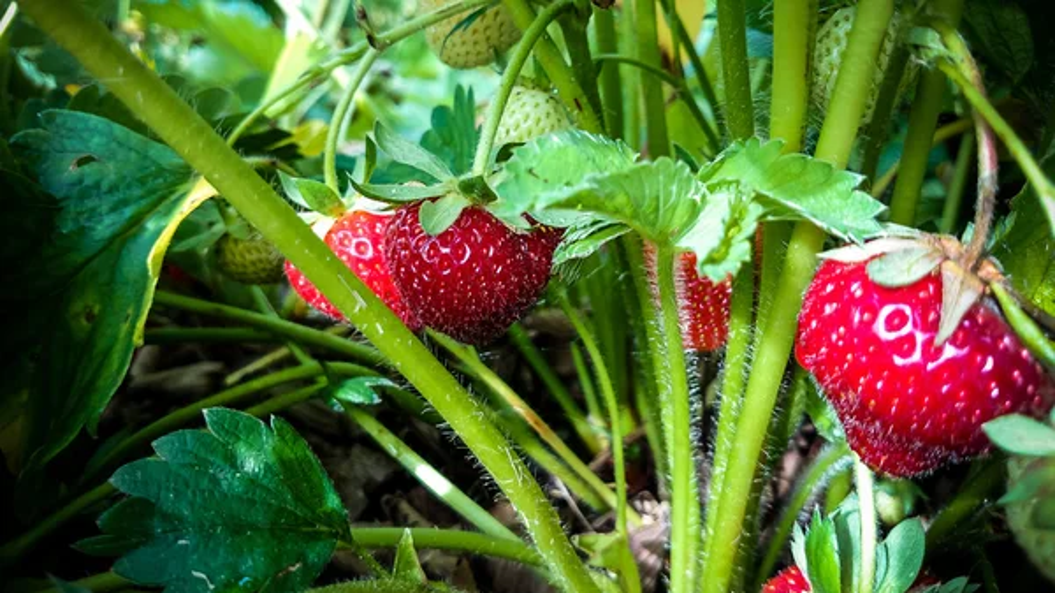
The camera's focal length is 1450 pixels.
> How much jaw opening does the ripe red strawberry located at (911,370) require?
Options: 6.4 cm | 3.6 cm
3.6 cm
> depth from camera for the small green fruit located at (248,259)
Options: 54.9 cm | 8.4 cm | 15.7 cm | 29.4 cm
29.4 cm
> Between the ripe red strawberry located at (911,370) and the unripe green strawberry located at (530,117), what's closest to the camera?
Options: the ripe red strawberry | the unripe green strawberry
the ripe red strawberry
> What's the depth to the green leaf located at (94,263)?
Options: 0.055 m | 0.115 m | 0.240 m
0.240 m
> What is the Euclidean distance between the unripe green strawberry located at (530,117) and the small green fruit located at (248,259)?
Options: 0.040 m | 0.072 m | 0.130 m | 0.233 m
0.072 m
